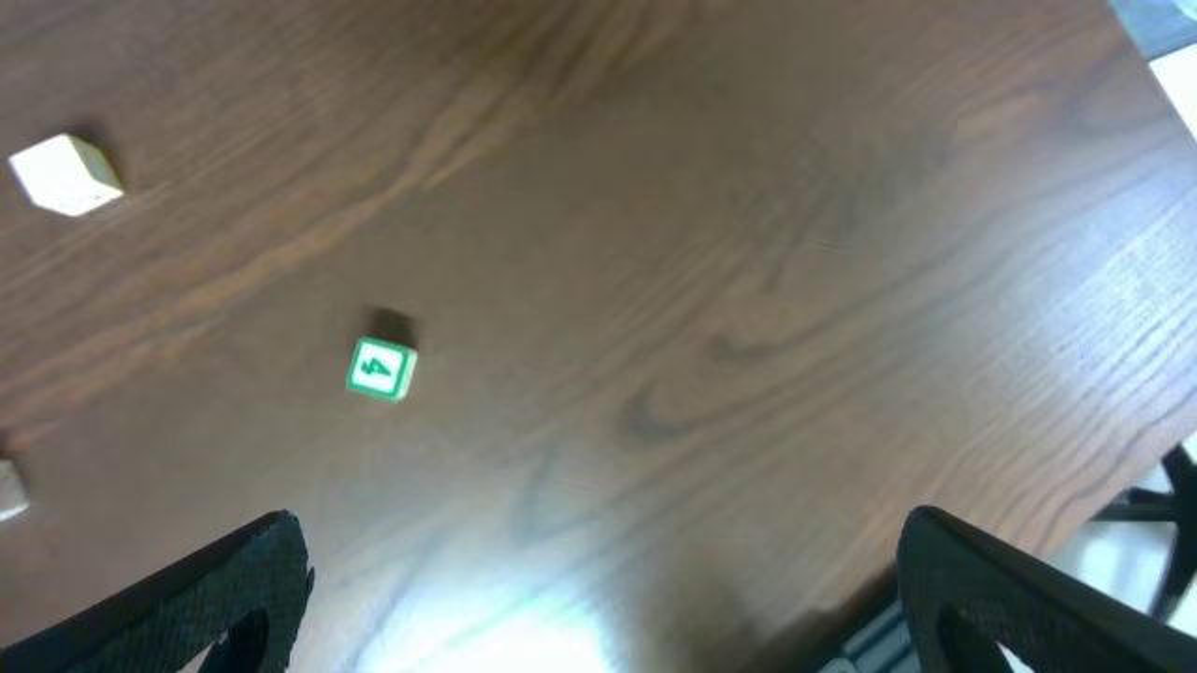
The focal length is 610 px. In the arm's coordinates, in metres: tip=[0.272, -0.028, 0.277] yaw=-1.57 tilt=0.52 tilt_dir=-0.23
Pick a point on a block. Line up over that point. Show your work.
Block: at (64, 171)
Going straight down, the gripper lands at: (535, 424)
Gap right in the picture ≈ -0.255 m
Gap up in the picture ≈ 0.137 m
Picture right, in the arm's axes = (cos(yaw), sin(yaw)) = (cos(-1.57), sin(-1.57)) = (0.001, -1.000)
Picture up, in the arm's axes = (-sin(yaw), cos(yaw)) = (1.000, 0.001)
Move = gap right * picture right + gap up * picture up = -0.255 * (0.001, -1.000) + 0.137 * (1.000, 0.001) = (0.137, 0.255) m
Target = tip + move = (0.272, -0.028) + (0.137, 0.255) = (0.409, 0.227) m
Length of the move = sqrt(0.137^2 + 0.255^2) = 0.289 m
Lined up before the move (within 0.02 m)? 0.289 >= 0.02, so no
